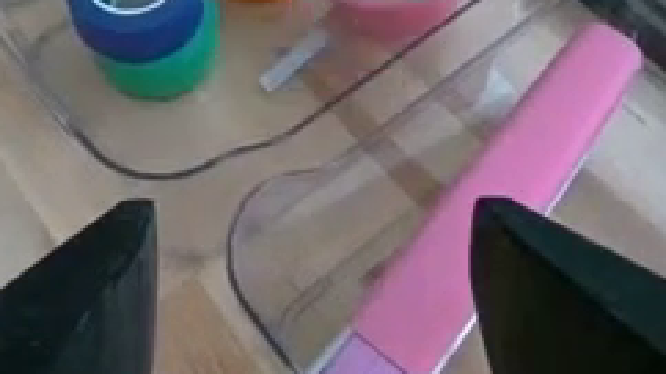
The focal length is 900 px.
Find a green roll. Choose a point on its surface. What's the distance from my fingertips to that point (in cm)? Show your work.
Where the fingertips would meet: pixel (324, 234), depth ≈ 10.9 cm
Green roll: pixel (155, 81), depth ≈ 41.3 cm
Forward = object depth - fingertip depth = 41.3 - 10.9 = 30.4 cm
Right of the fingertips ≈ -4.8 cm
Down from the fingertips ≈ -1.9 cm
Total distance = √(forward² + right² + down²) = √(30.4² + (-4.8)² + (-1.9)²) = 30.8 cm
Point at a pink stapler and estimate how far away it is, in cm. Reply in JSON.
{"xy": [375, 372], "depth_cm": 30.6}
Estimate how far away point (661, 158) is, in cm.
40.0
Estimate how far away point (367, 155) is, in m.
0.407
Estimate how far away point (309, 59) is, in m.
0.434
